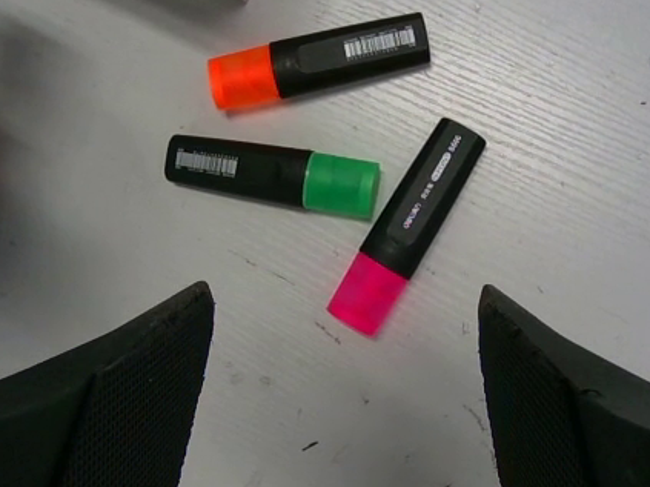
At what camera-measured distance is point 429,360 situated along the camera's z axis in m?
0.284

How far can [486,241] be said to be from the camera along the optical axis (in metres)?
0.276

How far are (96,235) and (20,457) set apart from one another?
10.48 inches

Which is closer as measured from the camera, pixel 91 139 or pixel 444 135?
pixel 444 135

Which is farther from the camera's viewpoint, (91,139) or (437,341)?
(91,139)

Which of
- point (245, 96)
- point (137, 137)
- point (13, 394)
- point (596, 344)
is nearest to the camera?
point (13, 394)

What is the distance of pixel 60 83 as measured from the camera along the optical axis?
32.4cm

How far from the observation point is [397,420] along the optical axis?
288 millimetres

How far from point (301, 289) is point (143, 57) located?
145mm

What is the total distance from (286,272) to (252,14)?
12.9 centimetres

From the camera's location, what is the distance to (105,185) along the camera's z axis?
12.60 inches

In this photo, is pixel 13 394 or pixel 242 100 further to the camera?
pixel 242 100

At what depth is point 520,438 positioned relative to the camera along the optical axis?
4.15 inches

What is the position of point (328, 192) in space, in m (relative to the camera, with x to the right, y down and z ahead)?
(0.002, -0.023, 0.277)

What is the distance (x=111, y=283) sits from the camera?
321 millimetres

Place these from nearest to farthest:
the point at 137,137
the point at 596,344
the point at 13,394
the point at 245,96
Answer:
the point at 13,394 → the point at 596,344 → the point at 245,96 → the point at 137,137

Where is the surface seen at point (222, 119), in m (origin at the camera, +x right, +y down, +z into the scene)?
(-0.051, -0.062, 0.304)

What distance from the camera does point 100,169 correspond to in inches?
12.61

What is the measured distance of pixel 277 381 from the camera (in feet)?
0.989

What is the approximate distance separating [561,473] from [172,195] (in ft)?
0.852

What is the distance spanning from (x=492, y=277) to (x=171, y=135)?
175 millimetres

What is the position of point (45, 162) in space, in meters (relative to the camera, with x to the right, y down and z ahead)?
(-0.147, -0.043, 0.328)

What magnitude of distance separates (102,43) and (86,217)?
9.1cm
